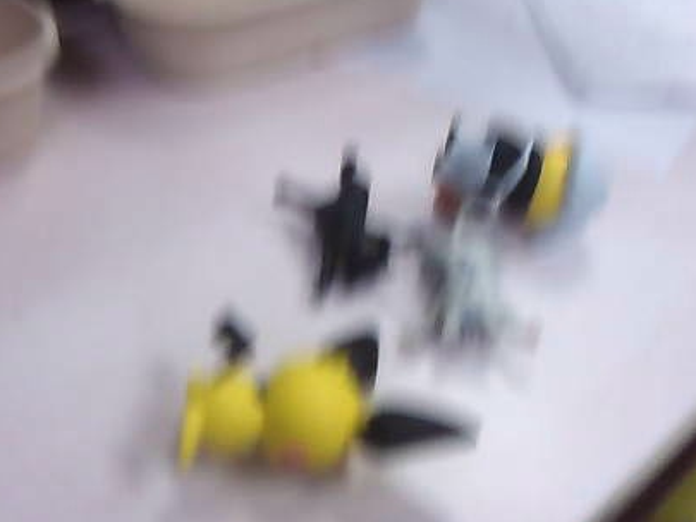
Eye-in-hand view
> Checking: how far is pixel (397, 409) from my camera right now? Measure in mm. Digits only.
210
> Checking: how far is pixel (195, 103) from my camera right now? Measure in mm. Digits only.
367
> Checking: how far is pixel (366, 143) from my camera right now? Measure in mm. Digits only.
347
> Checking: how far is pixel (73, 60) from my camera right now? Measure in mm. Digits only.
393
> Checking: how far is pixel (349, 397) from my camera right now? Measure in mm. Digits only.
210
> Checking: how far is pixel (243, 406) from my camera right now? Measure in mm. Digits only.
206
